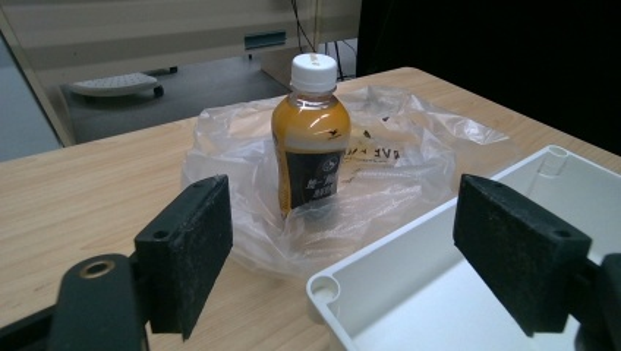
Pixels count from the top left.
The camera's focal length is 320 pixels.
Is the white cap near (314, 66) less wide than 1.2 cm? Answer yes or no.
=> No
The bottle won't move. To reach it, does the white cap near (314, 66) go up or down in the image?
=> Down
